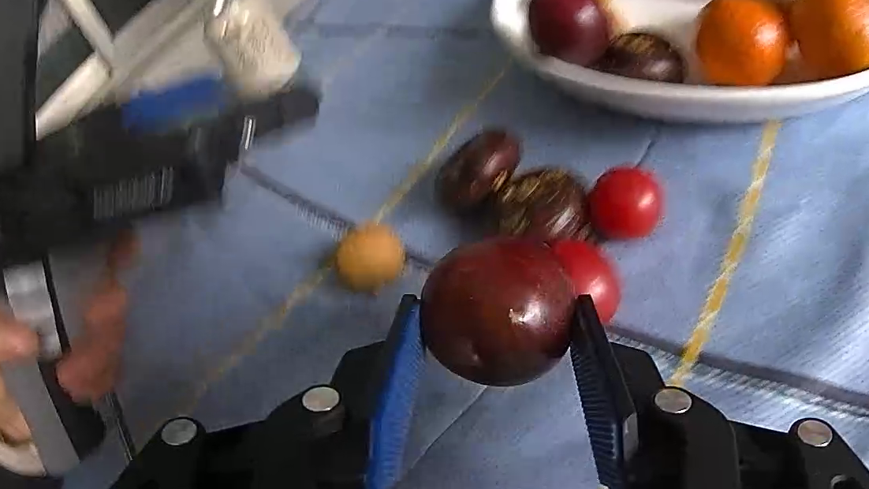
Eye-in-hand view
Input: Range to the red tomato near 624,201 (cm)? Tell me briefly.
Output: Measured from the camera, the red tomato near 624,201 is 17.0 centimetres away.
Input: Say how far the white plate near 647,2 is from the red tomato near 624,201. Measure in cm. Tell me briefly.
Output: distance from the white plate near 647,2 to the red tomato near 624,201 is roughly 17.5 centimetres
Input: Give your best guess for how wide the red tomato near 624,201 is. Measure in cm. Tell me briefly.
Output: The red tomato near 624,201 is approximately 2.7 centimetres in width.
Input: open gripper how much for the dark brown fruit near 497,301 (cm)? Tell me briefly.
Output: Edge to edge, the dark brown fruit near 497,301 spans 3.7 centimetres.
